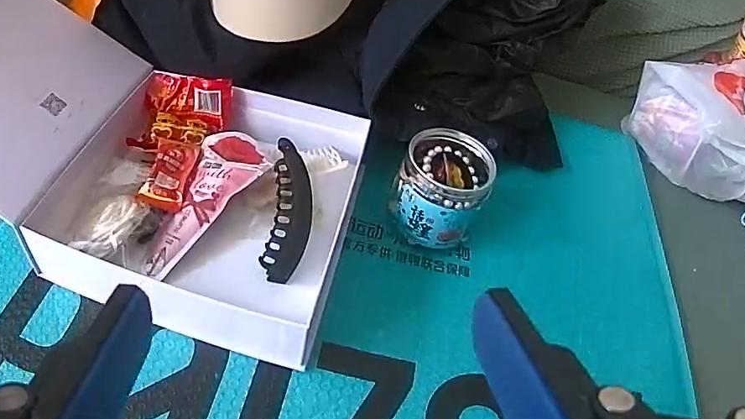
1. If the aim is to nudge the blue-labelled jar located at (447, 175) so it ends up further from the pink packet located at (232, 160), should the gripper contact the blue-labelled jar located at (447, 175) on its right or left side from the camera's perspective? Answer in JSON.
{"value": "left"}
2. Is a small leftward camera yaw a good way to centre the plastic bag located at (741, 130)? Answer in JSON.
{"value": "no"}
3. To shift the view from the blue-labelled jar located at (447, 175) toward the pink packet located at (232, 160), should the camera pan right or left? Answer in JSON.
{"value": "left"}
